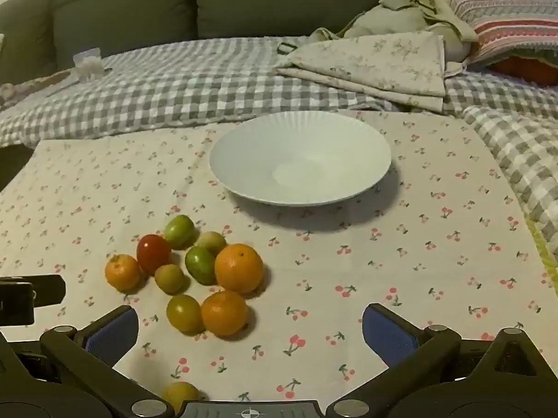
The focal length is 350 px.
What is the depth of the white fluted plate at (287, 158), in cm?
40.6
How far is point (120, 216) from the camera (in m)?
0.41
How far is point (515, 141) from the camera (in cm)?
34.0
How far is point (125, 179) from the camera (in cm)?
47.2
